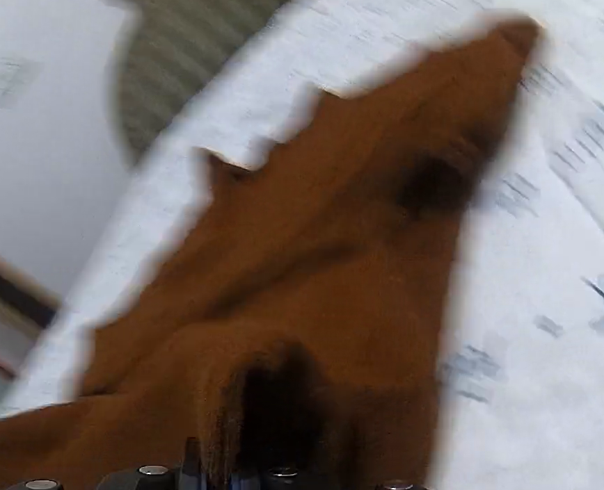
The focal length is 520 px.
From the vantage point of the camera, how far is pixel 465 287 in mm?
197

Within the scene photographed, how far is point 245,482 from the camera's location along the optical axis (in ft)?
0.314

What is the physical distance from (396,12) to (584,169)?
1.242 ft

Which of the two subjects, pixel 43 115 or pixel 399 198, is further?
pixel 43 115

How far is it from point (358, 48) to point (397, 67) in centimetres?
14.9

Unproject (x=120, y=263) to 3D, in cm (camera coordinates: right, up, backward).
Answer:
(-25.1, -2.2, -69.2)

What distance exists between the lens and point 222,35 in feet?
4.757

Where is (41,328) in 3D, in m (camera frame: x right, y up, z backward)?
(-0.683, -0.208, -1.229)

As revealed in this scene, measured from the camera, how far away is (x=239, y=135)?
2.119 ft

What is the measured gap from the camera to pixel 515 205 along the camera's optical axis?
0.674 ft

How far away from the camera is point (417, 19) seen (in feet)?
1.432

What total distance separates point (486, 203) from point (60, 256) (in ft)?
4.817

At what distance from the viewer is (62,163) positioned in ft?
4.611

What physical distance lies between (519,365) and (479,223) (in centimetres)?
7.6

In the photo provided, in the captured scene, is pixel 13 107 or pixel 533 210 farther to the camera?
pixel 13 107

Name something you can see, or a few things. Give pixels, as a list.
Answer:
- garment [323,265]

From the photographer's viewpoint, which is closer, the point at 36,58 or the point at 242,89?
the point at 242,89

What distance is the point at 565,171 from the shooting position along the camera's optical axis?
0.193 m
